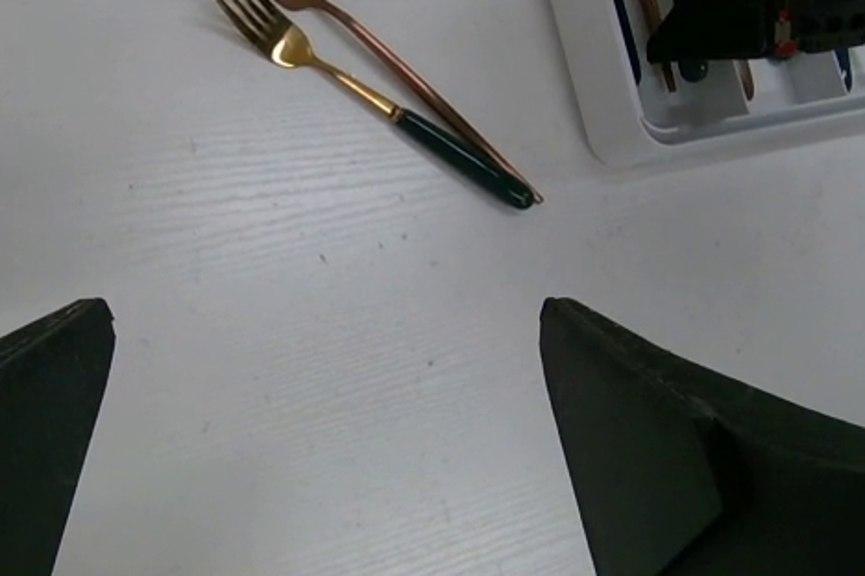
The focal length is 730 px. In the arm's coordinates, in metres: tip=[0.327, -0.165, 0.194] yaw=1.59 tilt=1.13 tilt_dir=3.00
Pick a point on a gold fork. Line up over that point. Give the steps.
Gold fork: at (252, 12)
Where the gripper would land: (208, 356)
Gap right in the picture ≈ 0.013 m
Gap up in the picture ≈ 0.164 m
Picture right, in the arm's axes = (cos(yaw), sin(yaw)) = (cos(1.59), sin(1.59)) = (-0.019, 1.000)
Picture up, in the arm's axes = (-sin(yaw), cos(yaw)) = (-1.000, -0.019)
Move = gap right * picture right + gap up * picture up = 0.013 * (-0.019, 1.000) + 0.164 * (-1.000, -0.019) = (-0.164, 0.010) m
New position = tip + move = (0.327, -0.165) + (-0.164, 0.010) = (0.163, -0.155) m
Length of the move = sqrt((-0.164)^2 + 0.010^2) = 0.164 m
Lined up before moving (within 0.02 m)? 0.164 >= 0.02, so no
